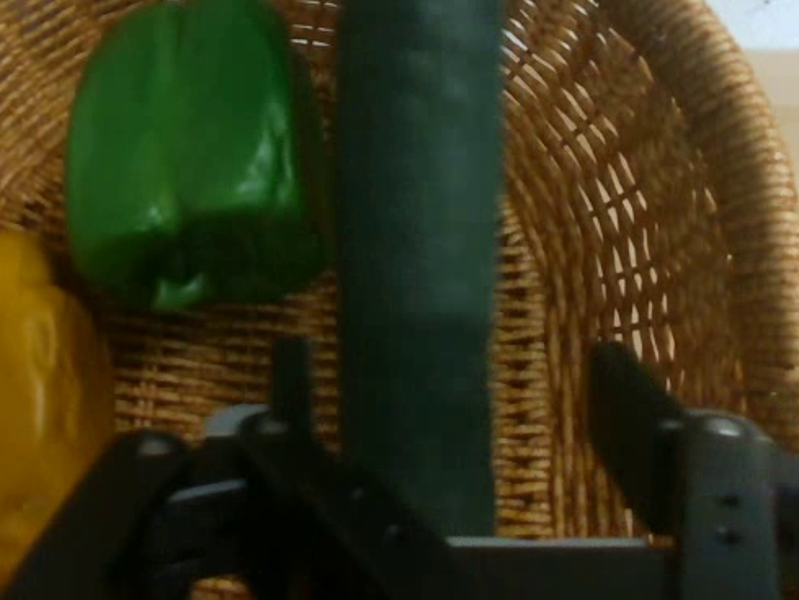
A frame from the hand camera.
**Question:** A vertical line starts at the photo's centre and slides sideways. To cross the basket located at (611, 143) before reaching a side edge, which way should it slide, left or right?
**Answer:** right

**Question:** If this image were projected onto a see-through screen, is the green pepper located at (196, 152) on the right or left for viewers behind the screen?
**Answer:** right

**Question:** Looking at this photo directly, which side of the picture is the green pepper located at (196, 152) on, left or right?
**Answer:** left

